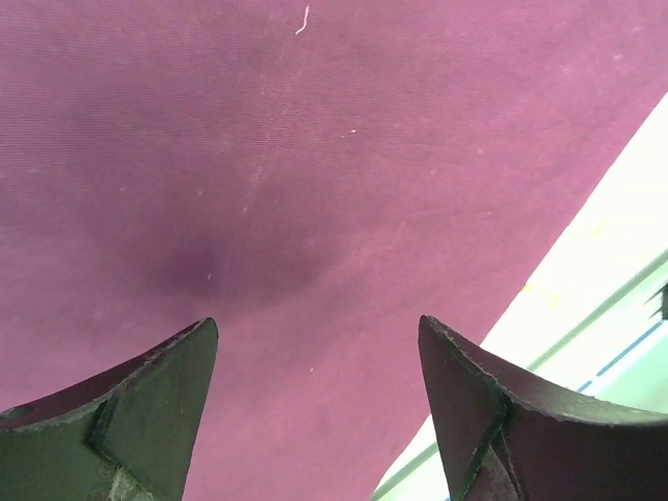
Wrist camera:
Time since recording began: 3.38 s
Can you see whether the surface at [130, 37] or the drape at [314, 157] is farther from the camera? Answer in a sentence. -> In this photo, of the surface at [130, 37] and the drape at [314, 157], the more distant one is the drape at [314, 157].
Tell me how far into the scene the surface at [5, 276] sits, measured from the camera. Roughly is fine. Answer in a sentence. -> Measured from the camera, the surface at [5, 276] is 129 mm away.
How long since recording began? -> It has been 3.38 s since recording began.
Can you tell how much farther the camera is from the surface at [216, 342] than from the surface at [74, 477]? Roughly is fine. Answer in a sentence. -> Relative to the surface at [74, 477], the surface at [216, 342] is further back by 81 mm.
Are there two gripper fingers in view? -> Yes, two gripper fingers are in view.
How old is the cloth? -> Can't tell from the photo.
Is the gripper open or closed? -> The gripper is open.
